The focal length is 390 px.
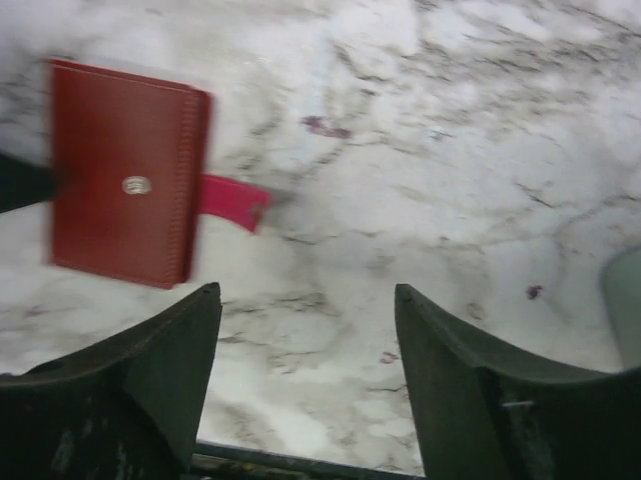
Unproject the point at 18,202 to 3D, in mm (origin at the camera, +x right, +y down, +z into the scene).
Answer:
(-131, -17, 167)

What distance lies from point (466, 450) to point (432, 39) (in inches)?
6.93

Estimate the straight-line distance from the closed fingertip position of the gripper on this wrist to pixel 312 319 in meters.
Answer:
0.083

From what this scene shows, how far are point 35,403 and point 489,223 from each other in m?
0.203

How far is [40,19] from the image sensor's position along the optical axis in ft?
0.619

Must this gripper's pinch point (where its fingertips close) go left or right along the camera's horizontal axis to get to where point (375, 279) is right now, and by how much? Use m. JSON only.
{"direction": "right", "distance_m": 0.035}

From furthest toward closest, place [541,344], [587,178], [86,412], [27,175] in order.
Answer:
[541,344] > [587,178] > [27,175] > [86,412]

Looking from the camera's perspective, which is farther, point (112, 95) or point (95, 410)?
point (112, 95)

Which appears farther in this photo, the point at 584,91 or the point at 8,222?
the point at 8,222

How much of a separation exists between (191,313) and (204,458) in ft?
0.650

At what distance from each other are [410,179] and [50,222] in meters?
0.191

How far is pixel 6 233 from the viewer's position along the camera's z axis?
8.68 inches

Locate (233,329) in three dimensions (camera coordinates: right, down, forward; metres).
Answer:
(-0.053, 0.051, 0.232)

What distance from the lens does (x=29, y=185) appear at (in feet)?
0.562

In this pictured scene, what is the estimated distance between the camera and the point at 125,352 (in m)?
0.085

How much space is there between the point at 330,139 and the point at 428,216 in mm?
66

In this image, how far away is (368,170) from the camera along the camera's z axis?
20.3 centimetres

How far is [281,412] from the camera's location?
24.7 cm

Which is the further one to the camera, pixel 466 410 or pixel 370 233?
pixel 370 233

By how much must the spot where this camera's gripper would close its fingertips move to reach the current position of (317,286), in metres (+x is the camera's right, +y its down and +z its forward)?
(0.003, 0.005, 0.073)

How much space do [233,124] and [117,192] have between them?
0.067 m

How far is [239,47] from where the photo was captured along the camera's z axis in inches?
7.44

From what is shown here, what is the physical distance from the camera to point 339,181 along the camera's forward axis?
0.205m

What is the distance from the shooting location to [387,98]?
0.633ft

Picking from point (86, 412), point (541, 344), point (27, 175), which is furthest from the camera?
point (541, 344)

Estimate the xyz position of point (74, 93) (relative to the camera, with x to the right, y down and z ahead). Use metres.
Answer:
(-0.118, -0.071, 0.183)

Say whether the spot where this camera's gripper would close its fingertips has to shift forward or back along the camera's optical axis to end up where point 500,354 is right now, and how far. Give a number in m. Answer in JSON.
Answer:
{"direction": "back", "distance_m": 0.069}
